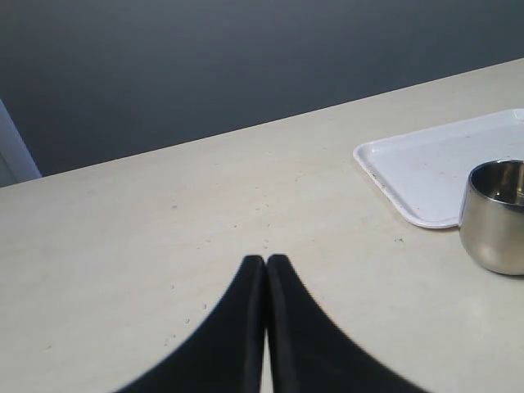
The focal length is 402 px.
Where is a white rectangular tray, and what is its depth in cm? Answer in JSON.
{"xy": [434, 168], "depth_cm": 50.6}
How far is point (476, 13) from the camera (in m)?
0.915
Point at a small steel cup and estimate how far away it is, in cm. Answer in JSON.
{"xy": [494, 214], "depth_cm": 32.4}
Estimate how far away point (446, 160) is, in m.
0.516
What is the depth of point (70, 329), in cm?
38.0
